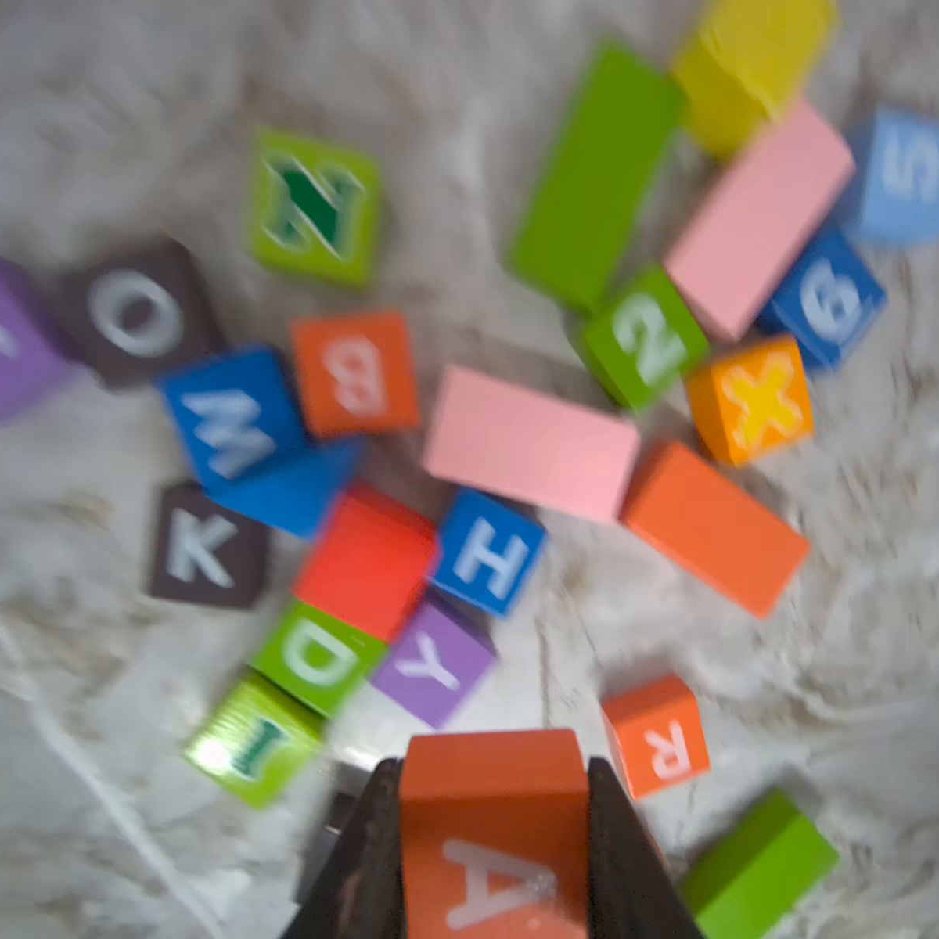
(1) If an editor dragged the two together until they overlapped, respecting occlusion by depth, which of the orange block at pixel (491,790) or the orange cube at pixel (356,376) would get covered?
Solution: the orange cube
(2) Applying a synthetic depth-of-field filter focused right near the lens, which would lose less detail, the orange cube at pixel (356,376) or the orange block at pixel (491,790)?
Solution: the orange block
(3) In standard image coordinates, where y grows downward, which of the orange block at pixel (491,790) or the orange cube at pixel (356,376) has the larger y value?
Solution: the orange block
